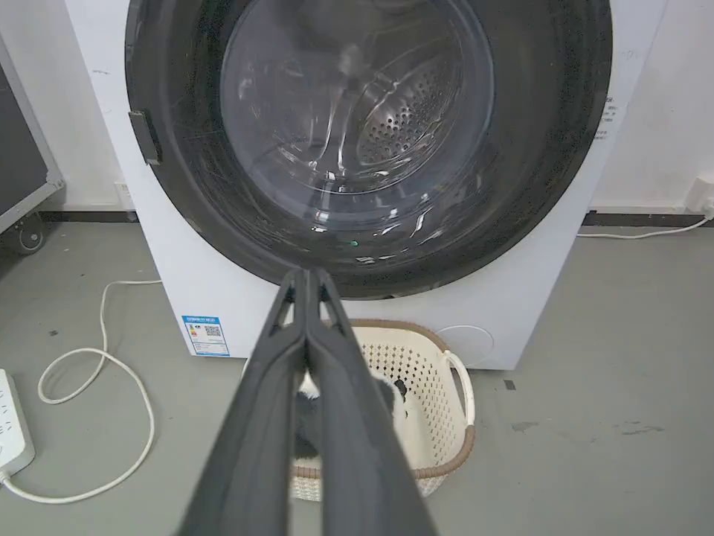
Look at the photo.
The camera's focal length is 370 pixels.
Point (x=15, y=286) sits 87.7 centimetres from the camera.
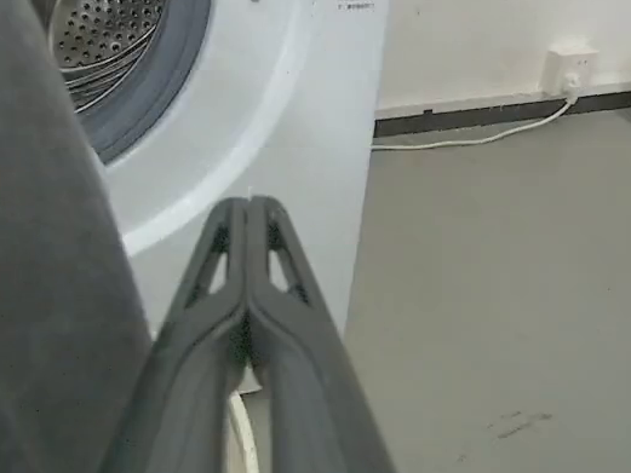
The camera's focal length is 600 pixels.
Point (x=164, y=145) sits 45.9 centimetres from the camera.
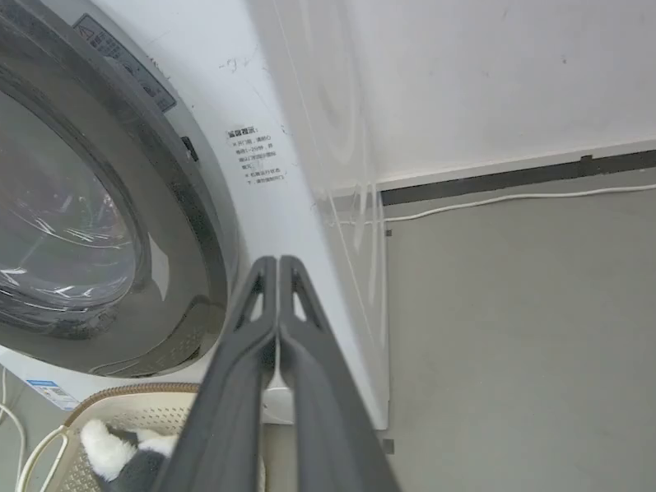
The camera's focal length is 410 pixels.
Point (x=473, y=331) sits 69.0 centimetres from the camera.
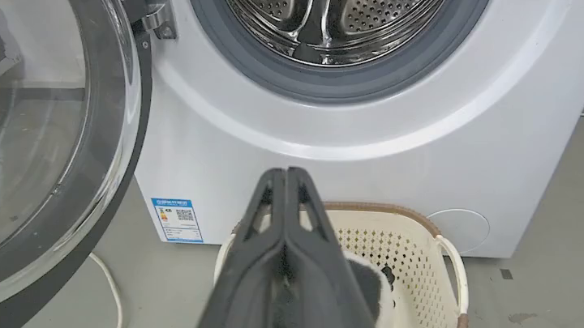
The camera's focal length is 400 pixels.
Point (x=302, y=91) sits 51.4 centimetres from the camera.
